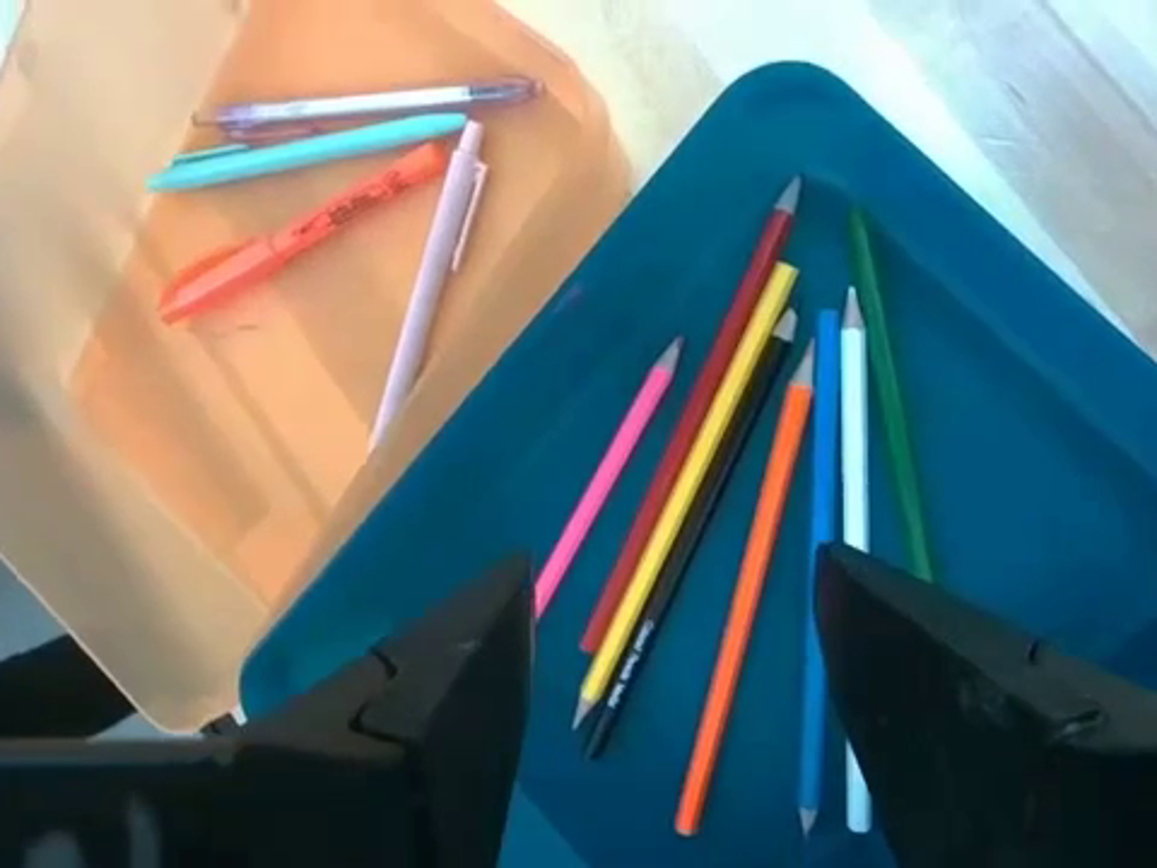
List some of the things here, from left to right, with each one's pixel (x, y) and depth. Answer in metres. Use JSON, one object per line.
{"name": "red marker", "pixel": [218, 278], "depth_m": 0.310}
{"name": "pen", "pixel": [227, 162], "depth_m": 0.302}
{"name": "pen", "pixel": [447, 239], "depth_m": 0.274}
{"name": "pen", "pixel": [500, 90], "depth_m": 0.263}
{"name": "pink pencil", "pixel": [661, 374], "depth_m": 0.257}
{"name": "black pencil", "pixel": [758, 391], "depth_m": 0.247}
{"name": "dark red pencil", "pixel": [767, 254], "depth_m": 0.241}
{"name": "white pencil", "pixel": [854, 360], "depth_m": 0.234}
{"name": "green pencil", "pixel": [868, 288], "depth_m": 0.233}

